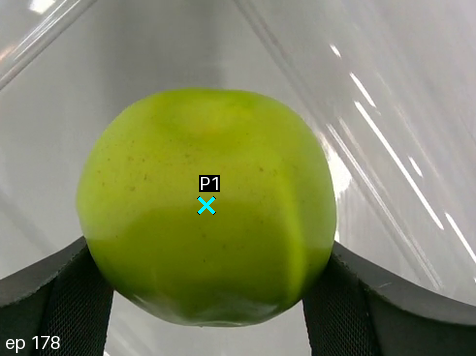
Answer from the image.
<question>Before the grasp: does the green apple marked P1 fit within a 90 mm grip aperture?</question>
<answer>yep</answer>
